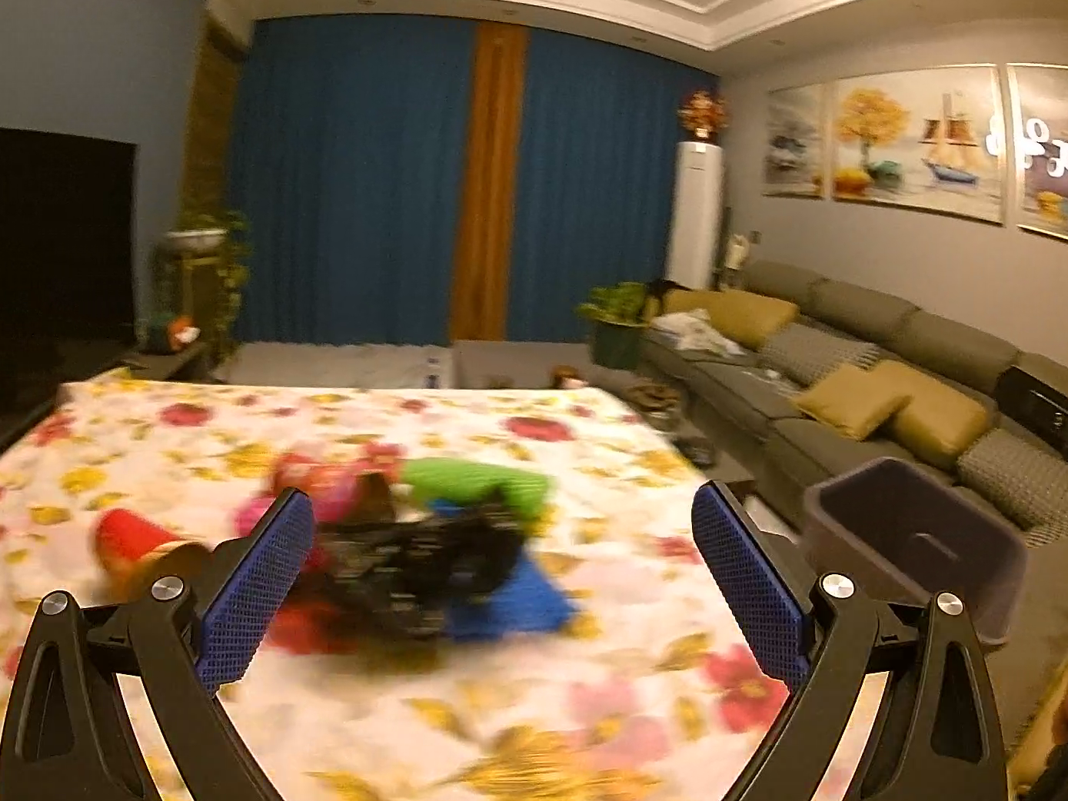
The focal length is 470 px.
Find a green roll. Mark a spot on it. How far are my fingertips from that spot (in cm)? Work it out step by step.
Where the fingertips would meet: pixel (502, 482), depth ≈ 13.1 cm
Green roll: pixel (455, 480), depth ≈ 36.6 cm
Ahead = object depth - fingertip depth = 36.6 - 13.1 = 23.5 cm
Right of the fingertips ≈ -3.8 cm
Down from the fingertips ≈ 6.2 cm
Distance = sqrt(ahead^2 + right^2 + down^2) = sqrt(23.5^2 + (-3.8)^2 + 6.2^2) = 24.6 cm
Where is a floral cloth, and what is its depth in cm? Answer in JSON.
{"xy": [583, 747], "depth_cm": 17.1}
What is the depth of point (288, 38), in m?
2.486
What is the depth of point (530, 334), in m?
3.433
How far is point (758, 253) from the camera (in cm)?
293.3
